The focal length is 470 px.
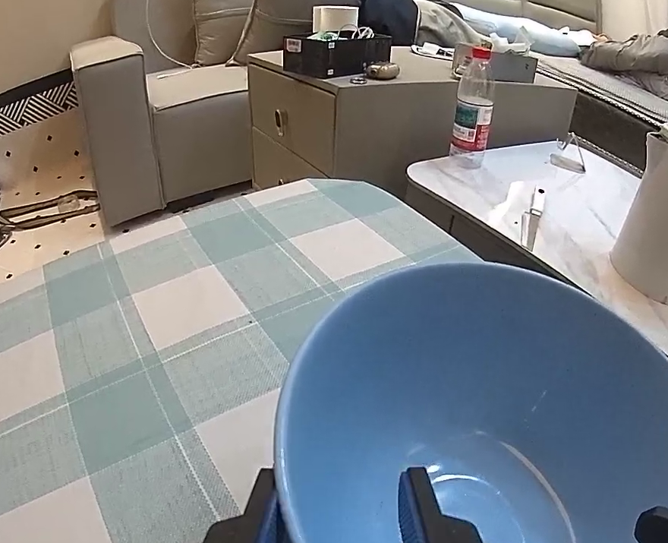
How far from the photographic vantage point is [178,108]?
1.191 metres

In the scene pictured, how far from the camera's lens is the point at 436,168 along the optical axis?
81.1cm

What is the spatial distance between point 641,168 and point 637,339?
1.466 meters

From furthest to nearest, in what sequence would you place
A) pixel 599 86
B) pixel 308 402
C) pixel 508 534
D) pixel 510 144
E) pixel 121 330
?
pixel 599 86
pixel 510 144
pixel 121 330
pixel 508 534
pixel 308 402

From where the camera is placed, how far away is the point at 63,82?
5.083ft

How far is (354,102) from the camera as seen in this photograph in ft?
2.538

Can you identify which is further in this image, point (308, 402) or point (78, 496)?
point (78, 496)

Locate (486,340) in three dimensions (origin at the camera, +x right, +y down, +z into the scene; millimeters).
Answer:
(65, 28, 191)

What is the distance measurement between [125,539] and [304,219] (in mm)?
335

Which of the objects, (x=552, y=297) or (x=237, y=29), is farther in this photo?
(x=237, y=29)

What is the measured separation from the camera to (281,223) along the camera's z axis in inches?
17.94

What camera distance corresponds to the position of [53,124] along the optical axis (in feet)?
5.322

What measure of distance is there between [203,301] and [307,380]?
0.241 m

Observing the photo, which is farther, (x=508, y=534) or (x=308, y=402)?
(x=508, y=534)

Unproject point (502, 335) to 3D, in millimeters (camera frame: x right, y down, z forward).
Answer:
(73, 26, 190)

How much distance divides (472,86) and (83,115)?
94.3cm

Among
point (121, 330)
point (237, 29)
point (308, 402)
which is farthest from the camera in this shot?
point (237, 29)

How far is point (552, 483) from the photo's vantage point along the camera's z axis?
0.178m

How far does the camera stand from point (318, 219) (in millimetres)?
464

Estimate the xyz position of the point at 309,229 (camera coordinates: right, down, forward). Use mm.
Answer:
(-24, -40, 447)

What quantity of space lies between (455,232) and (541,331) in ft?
1.802

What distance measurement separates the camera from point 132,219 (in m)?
1.319

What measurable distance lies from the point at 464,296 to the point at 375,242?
0.816 ft
